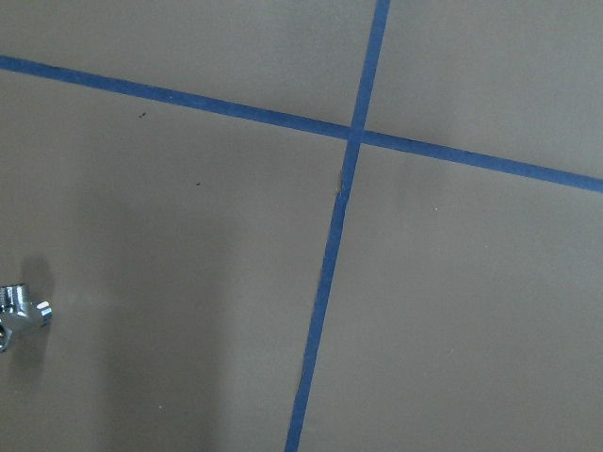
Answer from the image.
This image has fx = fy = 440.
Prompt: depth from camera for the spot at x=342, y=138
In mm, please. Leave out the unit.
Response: 333

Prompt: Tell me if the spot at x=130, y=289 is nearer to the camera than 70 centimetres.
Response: Yes.

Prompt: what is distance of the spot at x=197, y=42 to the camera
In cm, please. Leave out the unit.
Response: 32.5

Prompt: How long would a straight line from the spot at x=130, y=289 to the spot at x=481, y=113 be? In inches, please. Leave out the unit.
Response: 11.9

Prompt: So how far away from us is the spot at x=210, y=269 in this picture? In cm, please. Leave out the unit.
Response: 33.4

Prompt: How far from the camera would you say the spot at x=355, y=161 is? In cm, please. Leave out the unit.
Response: 33.4

